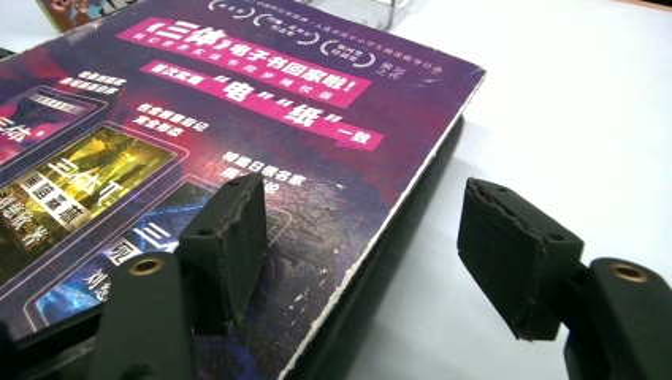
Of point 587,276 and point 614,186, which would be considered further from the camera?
point 614,186

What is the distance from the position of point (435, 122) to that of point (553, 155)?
3.27 inches

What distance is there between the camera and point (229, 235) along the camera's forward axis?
7.1 centimetres

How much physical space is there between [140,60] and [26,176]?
0.09 meters

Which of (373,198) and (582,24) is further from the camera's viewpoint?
(582,24)

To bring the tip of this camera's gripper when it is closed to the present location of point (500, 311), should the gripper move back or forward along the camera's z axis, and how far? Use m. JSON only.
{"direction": "back", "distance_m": 0.034}

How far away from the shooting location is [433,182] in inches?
7.11

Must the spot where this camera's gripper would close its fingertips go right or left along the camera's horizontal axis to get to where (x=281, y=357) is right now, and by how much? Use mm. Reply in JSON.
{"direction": "left", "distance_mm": 22}

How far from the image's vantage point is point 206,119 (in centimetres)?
15.0

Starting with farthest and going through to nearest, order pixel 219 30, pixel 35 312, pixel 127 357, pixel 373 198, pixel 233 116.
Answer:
pixel 219 30 → pixel 233 116 → pixel 373 198 → pixel 35 312 → pixel 127 357

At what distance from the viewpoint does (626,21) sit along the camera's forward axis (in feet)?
0.97

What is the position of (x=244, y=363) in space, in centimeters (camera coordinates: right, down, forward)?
(-2.1, 4.1, 8.1)

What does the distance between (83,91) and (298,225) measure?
127mm

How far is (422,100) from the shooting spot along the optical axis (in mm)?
174

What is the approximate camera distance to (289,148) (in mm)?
141

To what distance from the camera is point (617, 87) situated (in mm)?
237

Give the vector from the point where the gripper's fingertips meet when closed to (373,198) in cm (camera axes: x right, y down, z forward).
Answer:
(0.5, -0.3, 1.0)

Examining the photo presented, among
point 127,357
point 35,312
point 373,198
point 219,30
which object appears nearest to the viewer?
point 127,357

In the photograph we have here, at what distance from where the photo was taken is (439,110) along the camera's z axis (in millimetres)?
171

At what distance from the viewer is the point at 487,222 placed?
3.26 inches

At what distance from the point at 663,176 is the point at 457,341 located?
158 mm

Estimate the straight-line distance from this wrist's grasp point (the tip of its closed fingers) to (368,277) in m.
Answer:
0.05

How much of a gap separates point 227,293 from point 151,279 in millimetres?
15

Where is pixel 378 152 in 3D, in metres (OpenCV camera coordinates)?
(0.018, -0.016, 0.145)

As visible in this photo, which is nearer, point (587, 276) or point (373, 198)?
point (587, 276)

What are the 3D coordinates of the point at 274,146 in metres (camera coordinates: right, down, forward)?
(-0.024, -0.018, 0.140)

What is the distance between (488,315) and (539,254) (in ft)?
0.28
